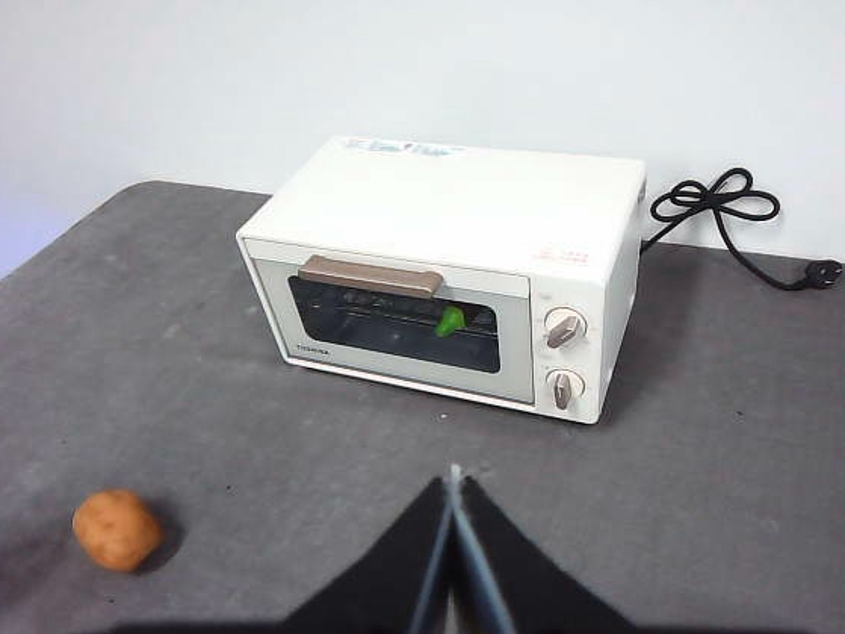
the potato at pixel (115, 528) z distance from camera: 60cm
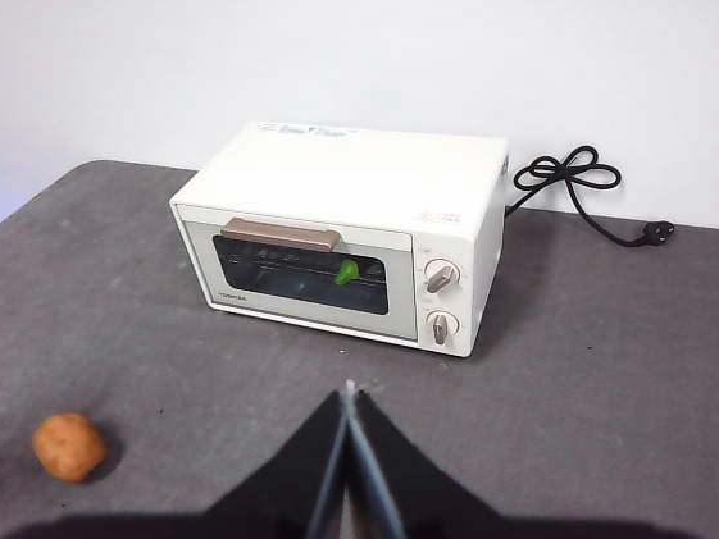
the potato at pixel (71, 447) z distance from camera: 61cm
